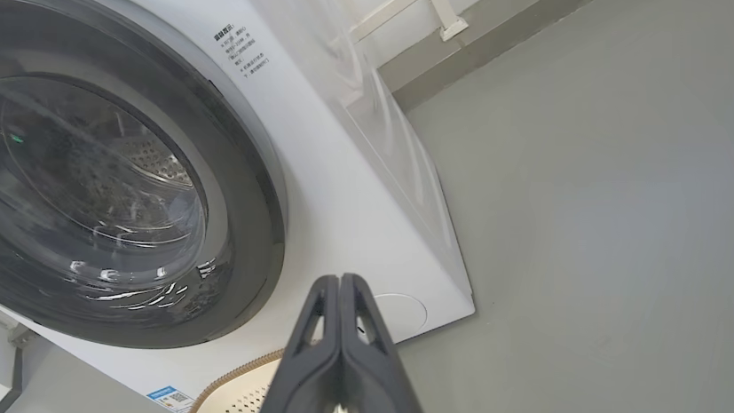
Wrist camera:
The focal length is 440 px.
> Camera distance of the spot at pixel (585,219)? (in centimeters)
61.6 cm.
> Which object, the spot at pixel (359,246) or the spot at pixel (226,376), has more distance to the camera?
The spot at pixel (226,376).
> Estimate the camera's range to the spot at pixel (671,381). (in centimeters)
42.9 cm.
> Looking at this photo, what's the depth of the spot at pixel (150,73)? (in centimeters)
32.1 cm.
